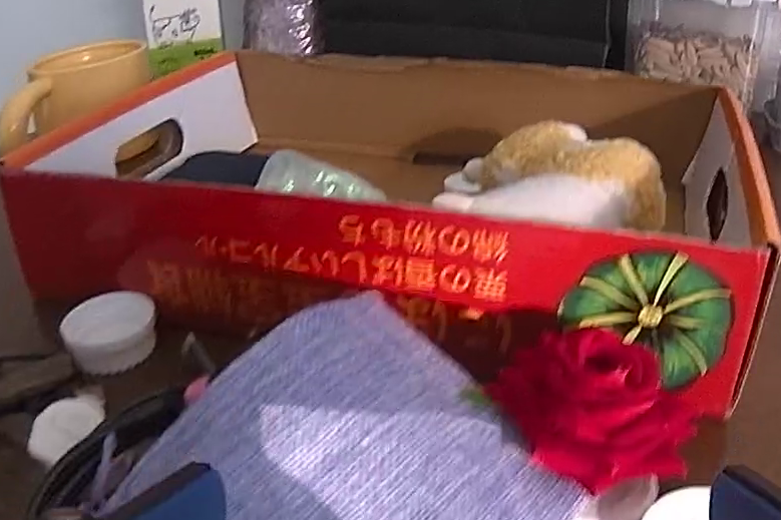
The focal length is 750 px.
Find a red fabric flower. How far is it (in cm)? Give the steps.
Pixel: (598, 404)
Edges: (530, 345), (667, 477)
Size in the image = sqrt((667 - 530)**2 + (477 - 345)**2) = 190 px
Actual size ~ 5.6 cm
Distance = focal length * actual size / size in the image = 750 * 5.6 / 190 = 22.1 cm
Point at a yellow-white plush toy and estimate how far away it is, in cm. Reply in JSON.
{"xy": [568, 172], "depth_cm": 32.3}
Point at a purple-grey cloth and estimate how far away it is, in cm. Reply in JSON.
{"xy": [359, 474], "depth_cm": 18.6}
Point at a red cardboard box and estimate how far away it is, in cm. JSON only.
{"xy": [289, 254], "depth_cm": 26.7}
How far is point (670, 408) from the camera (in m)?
0.219
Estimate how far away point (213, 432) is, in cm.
19.0
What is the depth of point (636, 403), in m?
0.204
